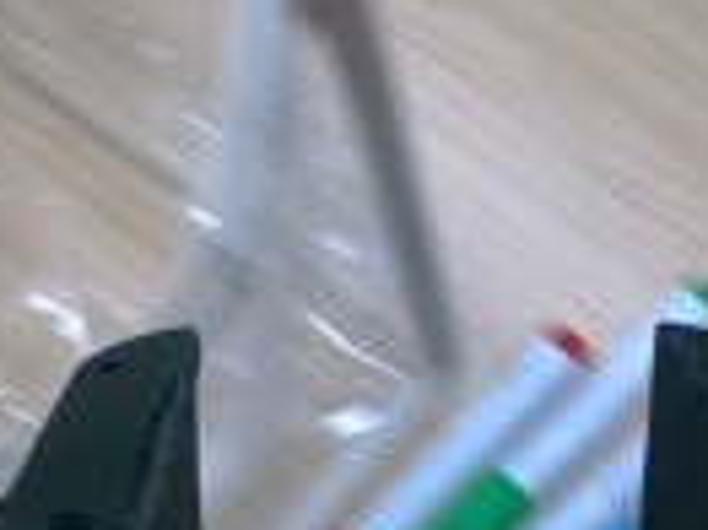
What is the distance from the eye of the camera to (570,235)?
371 millimetres

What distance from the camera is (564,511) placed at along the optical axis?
0.307 metres

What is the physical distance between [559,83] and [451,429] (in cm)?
13.8

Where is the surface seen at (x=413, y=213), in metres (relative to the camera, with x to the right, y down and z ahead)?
(0.014, -0.012, 0.281)

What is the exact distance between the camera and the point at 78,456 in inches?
3.16

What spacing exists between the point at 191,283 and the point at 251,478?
7.0 cm

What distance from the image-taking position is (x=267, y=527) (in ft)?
1.052

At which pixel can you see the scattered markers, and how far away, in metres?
[483, 521], 0.305 metres

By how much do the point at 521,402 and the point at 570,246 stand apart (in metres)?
0.064

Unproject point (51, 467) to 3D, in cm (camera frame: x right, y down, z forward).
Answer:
(-2.1, 1.4, 7.9)

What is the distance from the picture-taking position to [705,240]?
36.7 cm

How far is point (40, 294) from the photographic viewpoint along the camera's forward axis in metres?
0.369

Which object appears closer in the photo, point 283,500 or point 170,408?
point 170,408

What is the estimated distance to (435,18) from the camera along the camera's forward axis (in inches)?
16.76

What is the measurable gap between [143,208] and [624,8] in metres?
0.183

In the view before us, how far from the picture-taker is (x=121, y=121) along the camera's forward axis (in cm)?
40.7

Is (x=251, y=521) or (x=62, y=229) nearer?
(x=251, y=521)
